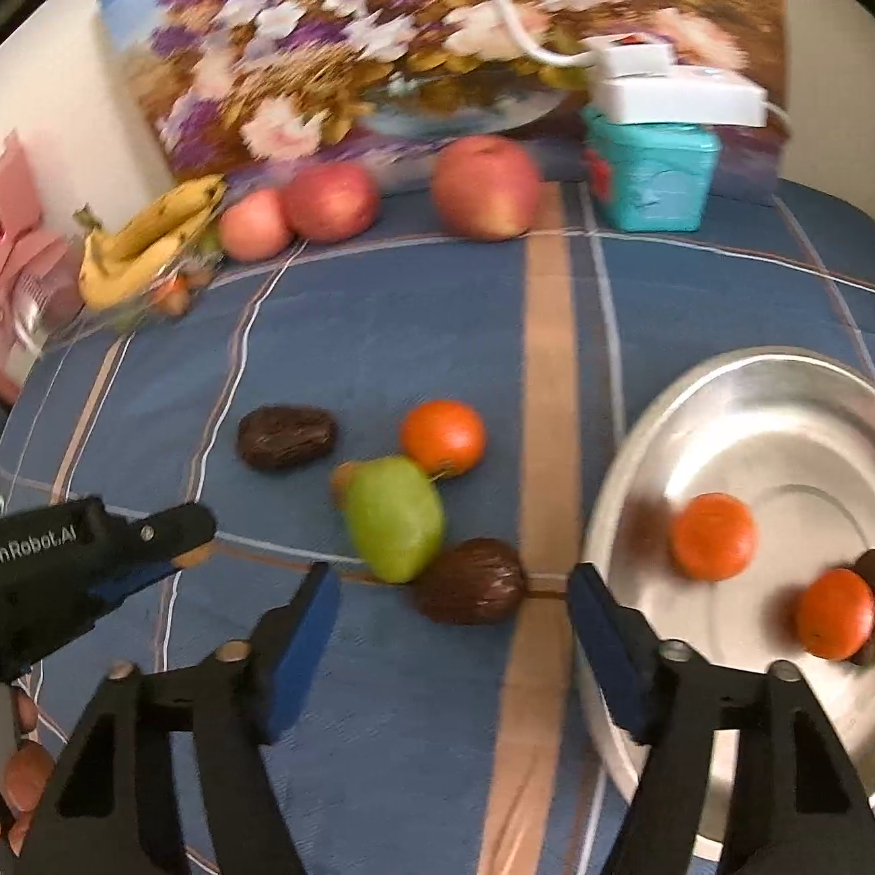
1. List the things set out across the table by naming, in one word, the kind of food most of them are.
Fruit
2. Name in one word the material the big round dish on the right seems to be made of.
Metal
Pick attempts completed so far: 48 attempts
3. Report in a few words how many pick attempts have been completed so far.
48 attempts
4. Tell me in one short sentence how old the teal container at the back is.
I can't tell the teal container's age from a photo.
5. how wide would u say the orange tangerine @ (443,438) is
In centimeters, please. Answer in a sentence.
A grasp on the orange tangerine @ (443,438) requires a jaw opening of about 3.6 centimeters.
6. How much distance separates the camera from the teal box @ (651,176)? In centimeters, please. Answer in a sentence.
The teal box @ (651,176) is at a depth of 19.0 centimeters.
